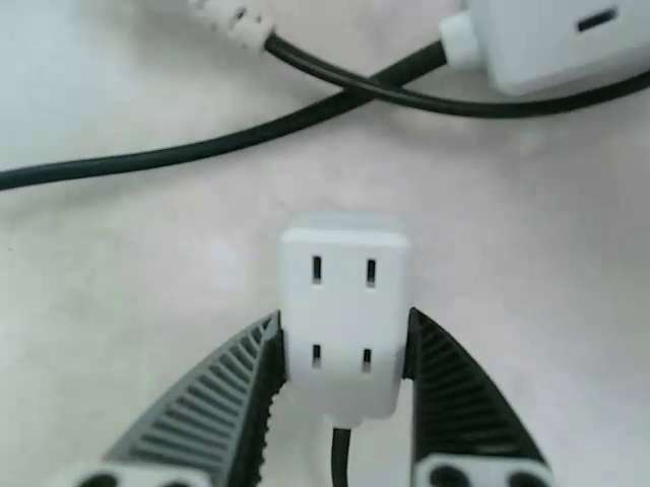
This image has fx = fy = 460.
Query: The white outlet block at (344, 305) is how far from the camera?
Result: Approx. 109 millimeters
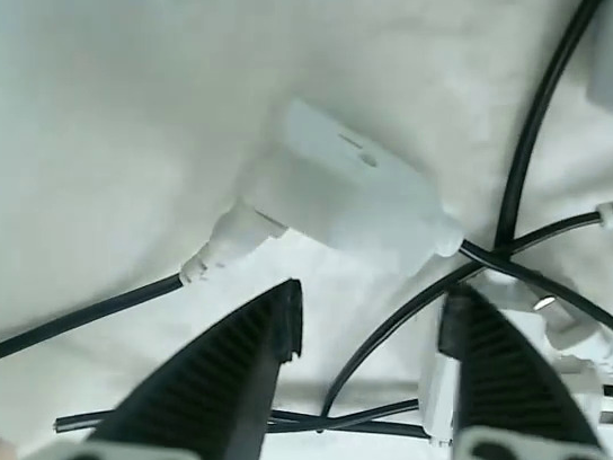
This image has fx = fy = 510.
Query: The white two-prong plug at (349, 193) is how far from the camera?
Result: Approx. 134 millimeters
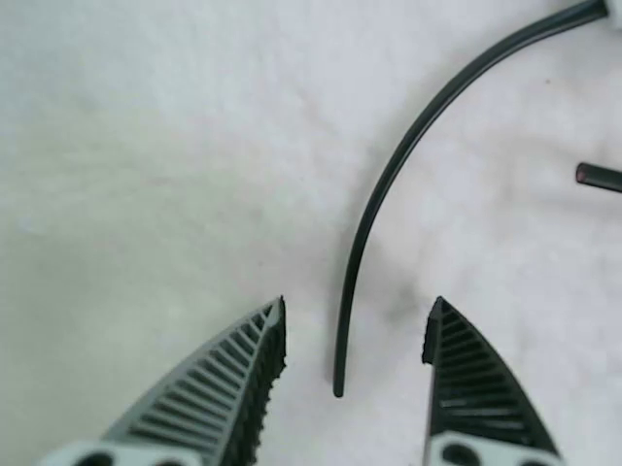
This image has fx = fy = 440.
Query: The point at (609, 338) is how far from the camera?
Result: Approx. 127 millimeters
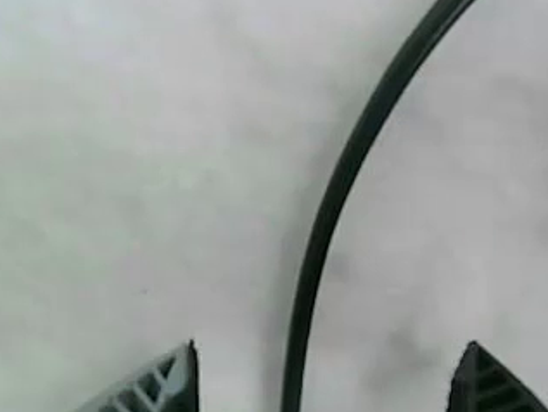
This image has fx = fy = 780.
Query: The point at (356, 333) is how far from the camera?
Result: Approx. 129 millimeters
